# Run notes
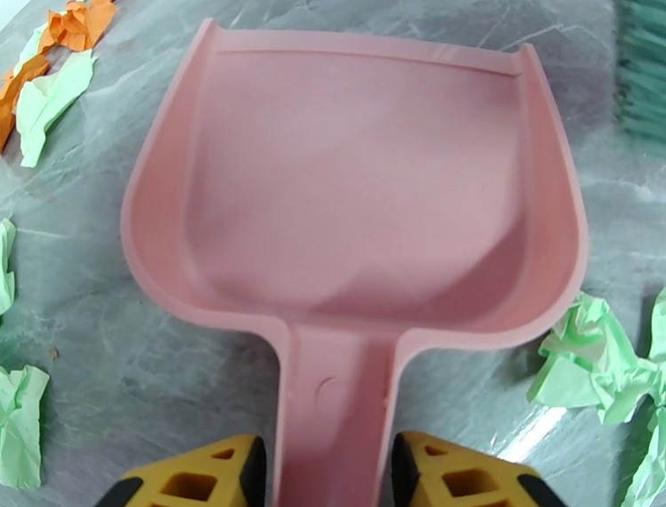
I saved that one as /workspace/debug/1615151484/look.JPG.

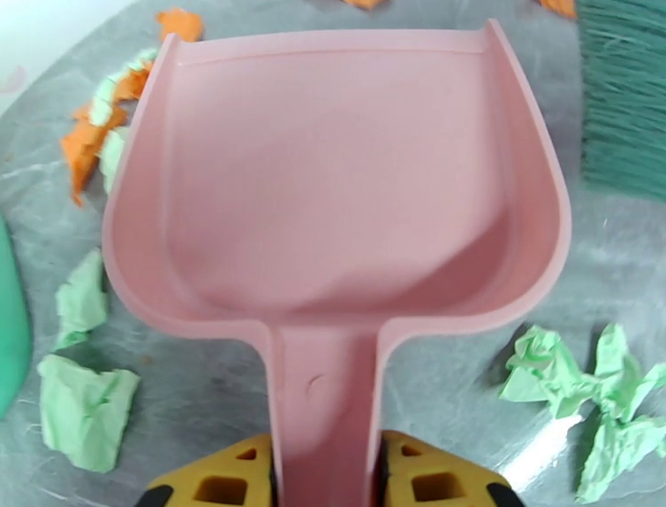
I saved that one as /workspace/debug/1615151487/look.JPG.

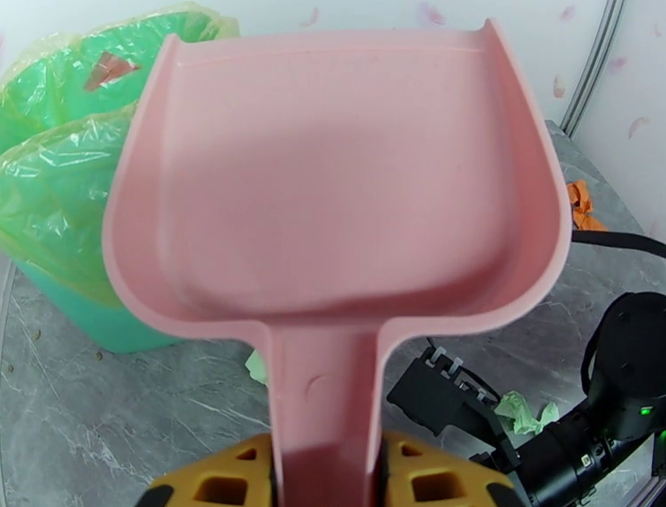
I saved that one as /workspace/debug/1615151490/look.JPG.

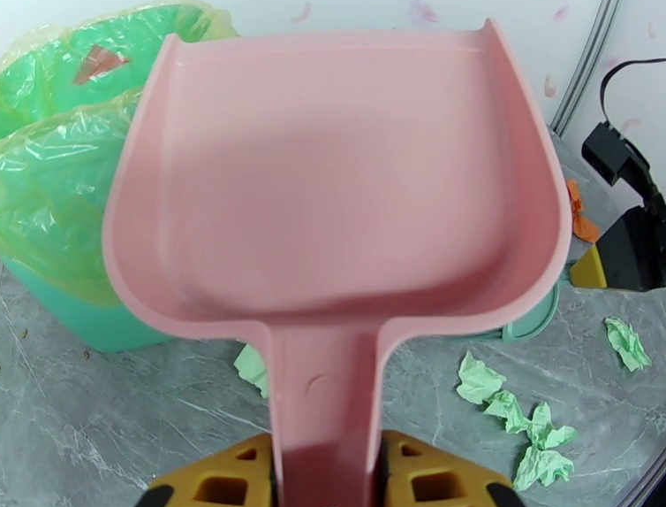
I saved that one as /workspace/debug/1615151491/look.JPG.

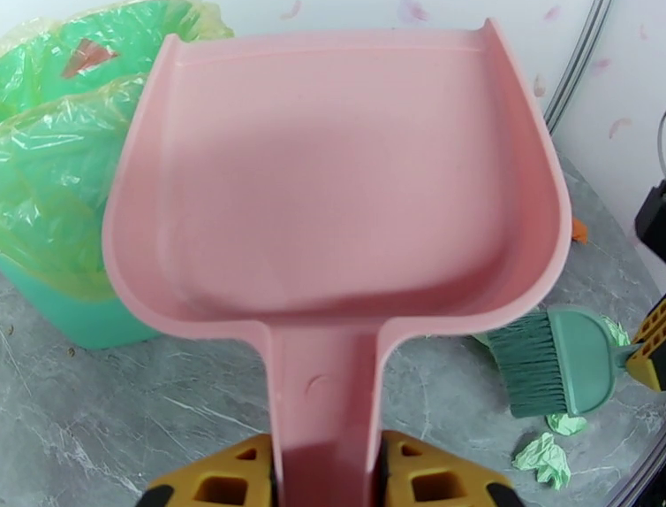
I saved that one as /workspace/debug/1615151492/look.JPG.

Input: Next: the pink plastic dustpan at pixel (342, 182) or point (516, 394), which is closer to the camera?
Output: the pink plastic dustpan at pixel (342, 182)
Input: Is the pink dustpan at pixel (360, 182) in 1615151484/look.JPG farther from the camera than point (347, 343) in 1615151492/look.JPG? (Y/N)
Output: Y
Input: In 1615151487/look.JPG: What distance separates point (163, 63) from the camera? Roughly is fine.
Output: about 5 in
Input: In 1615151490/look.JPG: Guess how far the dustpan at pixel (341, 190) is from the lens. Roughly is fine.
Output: about 5 in
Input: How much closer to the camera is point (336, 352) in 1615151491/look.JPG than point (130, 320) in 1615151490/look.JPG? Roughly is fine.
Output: 8 in
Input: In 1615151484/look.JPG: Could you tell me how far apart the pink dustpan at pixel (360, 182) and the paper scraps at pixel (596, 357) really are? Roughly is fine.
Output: about 4 in
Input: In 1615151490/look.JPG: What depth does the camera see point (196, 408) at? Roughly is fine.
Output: about 12 in
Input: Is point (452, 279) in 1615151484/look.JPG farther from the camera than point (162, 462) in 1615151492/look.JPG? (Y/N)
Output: N
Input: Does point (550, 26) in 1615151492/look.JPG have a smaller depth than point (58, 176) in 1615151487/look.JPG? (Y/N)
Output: N
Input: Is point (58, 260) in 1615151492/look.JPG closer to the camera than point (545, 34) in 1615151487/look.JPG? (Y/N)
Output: Y
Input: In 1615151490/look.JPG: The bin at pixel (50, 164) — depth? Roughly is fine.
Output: about 5 in
